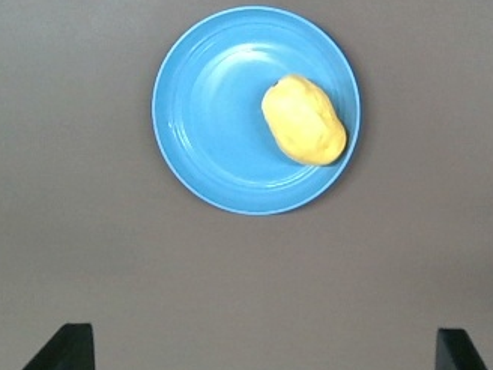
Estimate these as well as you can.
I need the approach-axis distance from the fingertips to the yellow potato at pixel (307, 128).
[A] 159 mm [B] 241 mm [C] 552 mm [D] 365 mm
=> D
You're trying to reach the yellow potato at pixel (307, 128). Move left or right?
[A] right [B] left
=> A
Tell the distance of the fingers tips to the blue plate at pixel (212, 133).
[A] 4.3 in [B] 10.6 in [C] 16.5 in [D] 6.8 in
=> C
